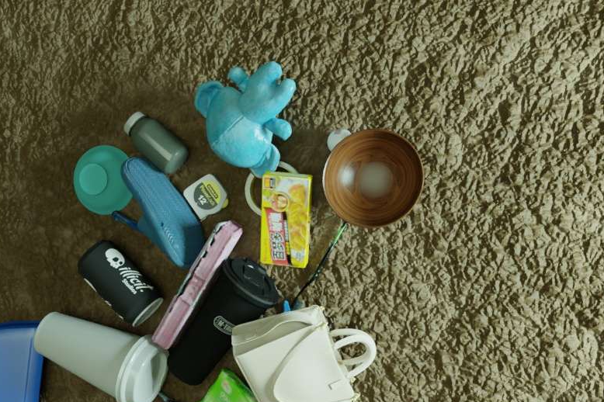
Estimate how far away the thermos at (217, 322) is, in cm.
117.6
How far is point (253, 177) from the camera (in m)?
1.151
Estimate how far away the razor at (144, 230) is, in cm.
123.8
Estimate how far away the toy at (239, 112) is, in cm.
111.5
